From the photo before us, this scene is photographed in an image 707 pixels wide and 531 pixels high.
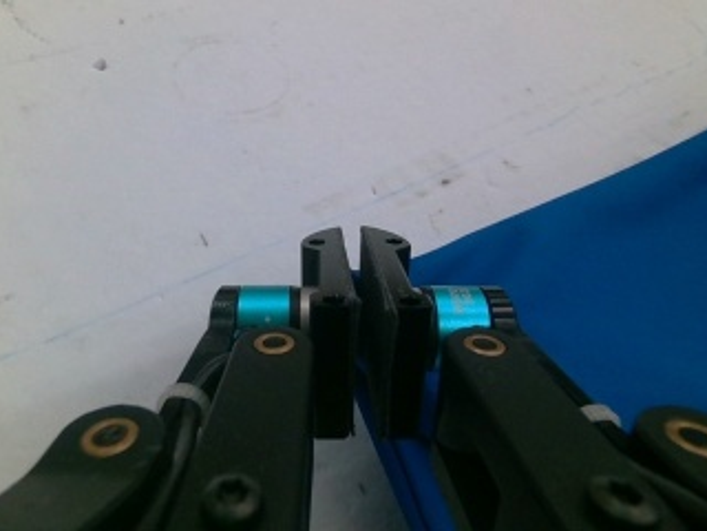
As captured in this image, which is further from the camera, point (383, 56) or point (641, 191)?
point (383, 56)

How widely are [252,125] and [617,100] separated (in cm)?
17.9

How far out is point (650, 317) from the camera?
6.50 inches

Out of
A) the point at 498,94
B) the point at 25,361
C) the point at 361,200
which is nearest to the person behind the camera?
the point at 25,361

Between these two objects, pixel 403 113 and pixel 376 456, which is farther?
pixel 403 113

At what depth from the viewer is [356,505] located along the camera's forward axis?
0.382 feet

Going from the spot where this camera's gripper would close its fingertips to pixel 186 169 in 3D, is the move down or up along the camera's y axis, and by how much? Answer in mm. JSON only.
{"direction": "up", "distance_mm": 43}

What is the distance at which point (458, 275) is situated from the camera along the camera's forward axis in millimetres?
166

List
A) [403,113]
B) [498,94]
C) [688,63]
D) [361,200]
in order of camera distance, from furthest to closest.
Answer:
1. [688,63]
2. [498,94]
3. [403,113]
4. [361,200]

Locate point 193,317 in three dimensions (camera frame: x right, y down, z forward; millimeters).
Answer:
(-48, 15, 139)

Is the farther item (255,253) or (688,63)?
(688,63)

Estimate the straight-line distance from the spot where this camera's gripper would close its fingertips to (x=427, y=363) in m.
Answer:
0.031

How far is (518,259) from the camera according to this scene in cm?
17.1

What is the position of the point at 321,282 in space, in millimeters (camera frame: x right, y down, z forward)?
(-6, 3, 91)

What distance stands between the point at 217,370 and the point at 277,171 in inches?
4.47

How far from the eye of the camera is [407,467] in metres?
0.102

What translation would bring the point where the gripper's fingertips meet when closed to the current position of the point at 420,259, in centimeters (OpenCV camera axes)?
(2.3, -0.9, 5.2)

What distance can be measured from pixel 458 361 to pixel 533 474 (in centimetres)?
2.2

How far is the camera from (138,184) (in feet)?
0.532

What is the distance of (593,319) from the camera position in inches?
6.45

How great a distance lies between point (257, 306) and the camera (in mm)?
88

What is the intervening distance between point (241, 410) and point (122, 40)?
20.6cm

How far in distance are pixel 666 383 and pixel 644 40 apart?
221 millimetres

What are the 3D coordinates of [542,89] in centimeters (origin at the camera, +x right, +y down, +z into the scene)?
(9.0, -8.5, 23.9)

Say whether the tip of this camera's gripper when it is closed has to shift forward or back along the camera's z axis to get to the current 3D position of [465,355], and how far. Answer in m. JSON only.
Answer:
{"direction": "back", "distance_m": 0.040}

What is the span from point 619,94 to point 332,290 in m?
0.228

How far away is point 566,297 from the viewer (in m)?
0.167
